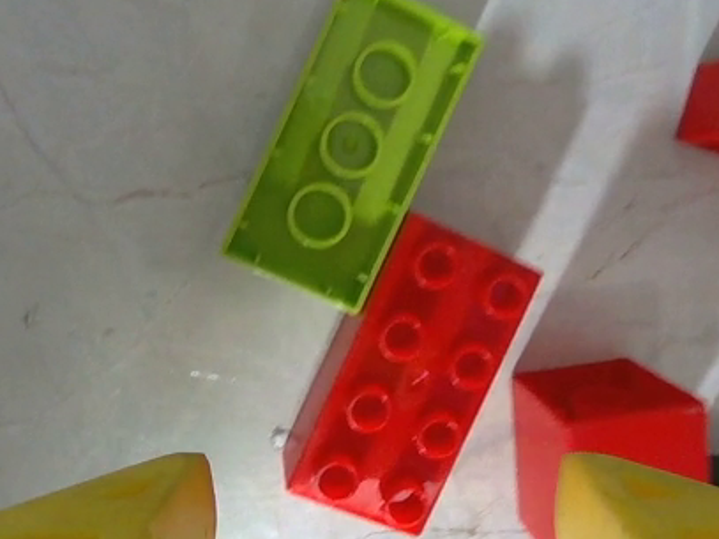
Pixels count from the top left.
Q: Would denying that the lime brick at (354, 140) is to the right of the red cube at (610, 432) be a mistake?
A: no
Q: Which way must the camera pan, left or right, for the red cube at (610, 432) to leave the frame without ever passing the middle?
A: left
